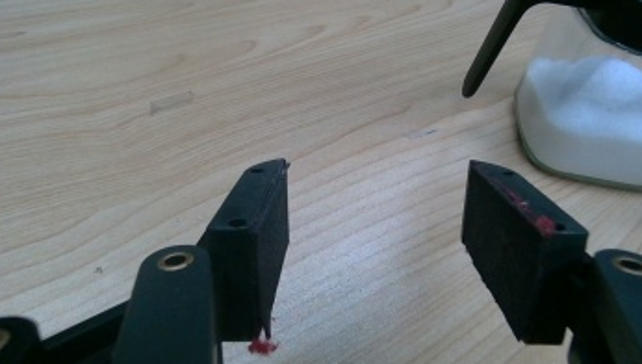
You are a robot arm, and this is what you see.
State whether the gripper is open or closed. The gripper is open, with a clear gap between its two jaws.
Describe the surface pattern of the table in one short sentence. The table has a light wood-grain pattern with flowing lines.
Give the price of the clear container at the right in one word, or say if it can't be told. Unknown
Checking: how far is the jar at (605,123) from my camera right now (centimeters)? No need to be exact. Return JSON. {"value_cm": 16}
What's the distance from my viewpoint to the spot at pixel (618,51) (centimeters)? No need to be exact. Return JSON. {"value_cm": 14}
